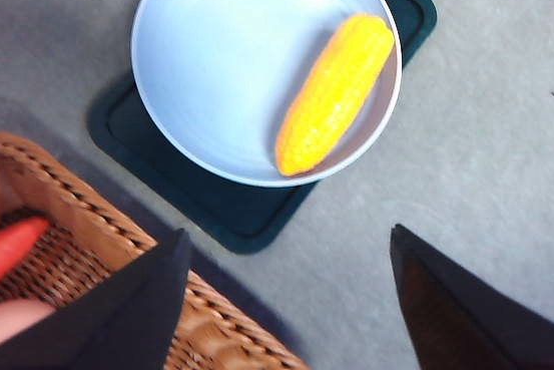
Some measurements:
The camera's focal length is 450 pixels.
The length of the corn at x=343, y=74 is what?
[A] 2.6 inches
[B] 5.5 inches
B
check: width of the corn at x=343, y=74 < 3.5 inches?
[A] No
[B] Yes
B
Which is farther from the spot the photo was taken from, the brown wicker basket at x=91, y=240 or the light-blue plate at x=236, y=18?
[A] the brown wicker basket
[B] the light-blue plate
B
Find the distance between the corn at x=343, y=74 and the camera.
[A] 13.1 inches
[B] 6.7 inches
A
